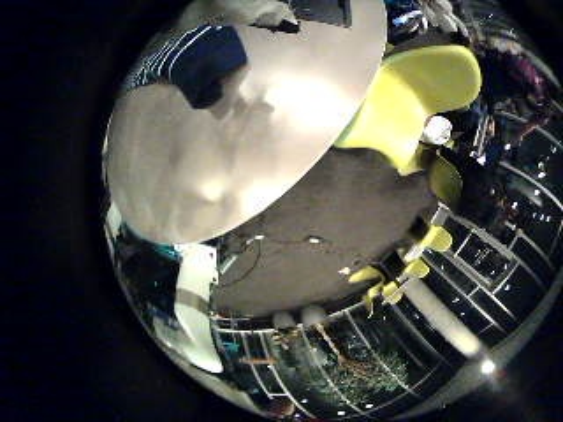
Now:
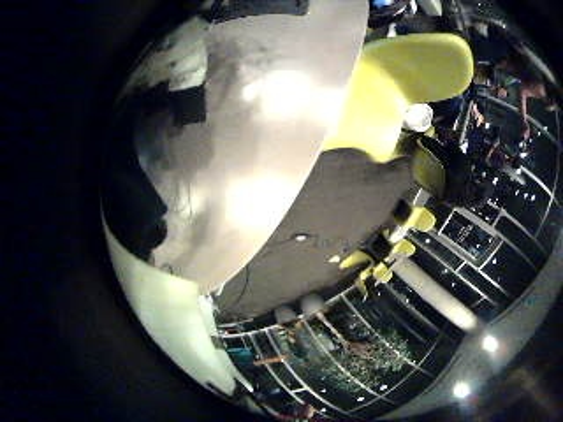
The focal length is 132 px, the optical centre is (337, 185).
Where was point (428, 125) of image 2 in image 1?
[447, 138]
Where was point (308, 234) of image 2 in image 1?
[322, 238]
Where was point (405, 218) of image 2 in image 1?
[421, 237]
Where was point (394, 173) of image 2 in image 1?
[413, 190]
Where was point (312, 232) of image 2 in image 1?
[326, 237]
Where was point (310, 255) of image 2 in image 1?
[320, 263]
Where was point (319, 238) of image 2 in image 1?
[332, 245]
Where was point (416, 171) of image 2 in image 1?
[433, 183]
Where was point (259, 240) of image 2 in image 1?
[294, 177]
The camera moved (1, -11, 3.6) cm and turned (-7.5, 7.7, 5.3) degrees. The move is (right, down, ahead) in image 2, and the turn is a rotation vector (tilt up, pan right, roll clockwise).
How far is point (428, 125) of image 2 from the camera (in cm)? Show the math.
In image 1: (447, 138)
Lens distortion: too large to triangulate
Estimated depth ≈ 102.7 cm
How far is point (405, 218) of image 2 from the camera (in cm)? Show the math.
In image 1: (421, 237)
Lens distortion: too large to triangulate
Estimated depth ≈ 222.4 cm
